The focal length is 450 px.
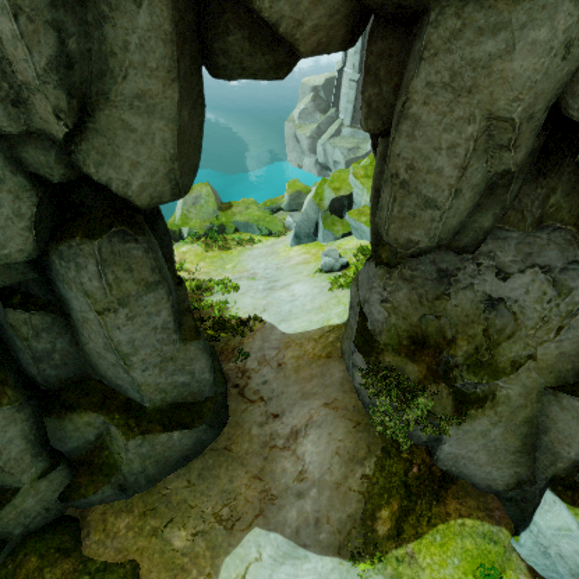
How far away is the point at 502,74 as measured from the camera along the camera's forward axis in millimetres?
6194

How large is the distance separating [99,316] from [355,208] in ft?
51.6

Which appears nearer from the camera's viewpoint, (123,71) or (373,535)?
(123,71)

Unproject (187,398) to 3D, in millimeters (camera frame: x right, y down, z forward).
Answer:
(-2906, 3147, 12392)

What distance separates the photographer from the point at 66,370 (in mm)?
11368

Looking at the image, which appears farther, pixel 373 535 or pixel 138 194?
pixel 373 535

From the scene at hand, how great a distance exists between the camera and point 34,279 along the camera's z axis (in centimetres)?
1026

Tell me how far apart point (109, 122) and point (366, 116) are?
15.2ft

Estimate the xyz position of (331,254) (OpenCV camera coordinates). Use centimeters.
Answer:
(168, -130, 1842)

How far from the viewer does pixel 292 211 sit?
102ft

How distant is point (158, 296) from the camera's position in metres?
10.7

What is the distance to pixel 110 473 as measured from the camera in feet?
36.8

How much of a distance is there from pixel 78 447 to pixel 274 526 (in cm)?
563

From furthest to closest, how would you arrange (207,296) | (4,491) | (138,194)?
(207,296)
(4,491)
(138,194)

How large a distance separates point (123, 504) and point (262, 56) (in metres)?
11.1

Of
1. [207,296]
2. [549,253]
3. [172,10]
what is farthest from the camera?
[207,296]

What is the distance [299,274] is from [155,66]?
12.7 metres

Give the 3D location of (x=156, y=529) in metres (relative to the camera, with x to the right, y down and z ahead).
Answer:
(-3.47, 6.29, 10.96)

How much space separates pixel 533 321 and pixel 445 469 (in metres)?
3.91

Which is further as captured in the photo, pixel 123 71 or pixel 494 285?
pixel 494 285

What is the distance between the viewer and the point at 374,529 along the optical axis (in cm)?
1036

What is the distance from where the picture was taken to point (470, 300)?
9507mm

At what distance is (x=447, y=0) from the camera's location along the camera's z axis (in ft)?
19.8
